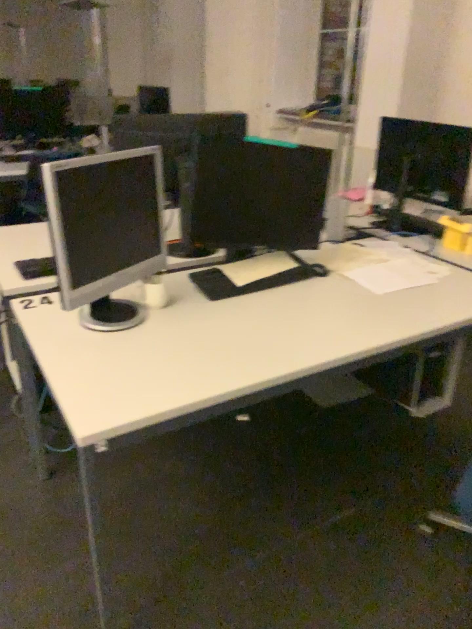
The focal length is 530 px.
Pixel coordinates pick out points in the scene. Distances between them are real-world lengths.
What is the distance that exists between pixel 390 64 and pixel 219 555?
298 cm

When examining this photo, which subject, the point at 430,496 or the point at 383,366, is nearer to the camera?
the point at 430,496

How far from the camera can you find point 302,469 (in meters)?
2.06

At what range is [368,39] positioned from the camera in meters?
3.28

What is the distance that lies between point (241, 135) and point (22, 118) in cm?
295

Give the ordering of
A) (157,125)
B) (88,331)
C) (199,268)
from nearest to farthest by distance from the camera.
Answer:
(88,331), (199,268), (157,125)

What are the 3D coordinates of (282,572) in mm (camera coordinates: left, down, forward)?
(-149, 825, 1637)

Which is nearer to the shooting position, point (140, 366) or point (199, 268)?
point (140, 366)

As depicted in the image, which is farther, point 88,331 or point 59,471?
point 59,471

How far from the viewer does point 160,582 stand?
1596 mm

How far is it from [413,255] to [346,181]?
476 mm

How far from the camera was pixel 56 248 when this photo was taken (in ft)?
4.38

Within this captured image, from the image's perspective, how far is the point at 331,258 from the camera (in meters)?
2.11

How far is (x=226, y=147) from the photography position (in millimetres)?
1686

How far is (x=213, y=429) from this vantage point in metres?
2.27

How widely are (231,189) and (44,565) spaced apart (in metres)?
1.33

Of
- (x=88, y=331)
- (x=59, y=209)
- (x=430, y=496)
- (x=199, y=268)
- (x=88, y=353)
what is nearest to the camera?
(x=59, y=209)

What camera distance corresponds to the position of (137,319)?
5.18 feet

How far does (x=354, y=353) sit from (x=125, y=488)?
102 cm

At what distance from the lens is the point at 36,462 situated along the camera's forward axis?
2.03m

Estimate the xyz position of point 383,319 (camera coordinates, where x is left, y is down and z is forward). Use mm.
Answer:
(-458, 36, 1621)

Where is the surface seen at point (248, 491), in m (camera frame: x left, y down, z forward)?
(-0.05, 0.68, 1.95)

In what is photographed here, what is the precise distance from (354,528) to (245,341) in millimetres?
831
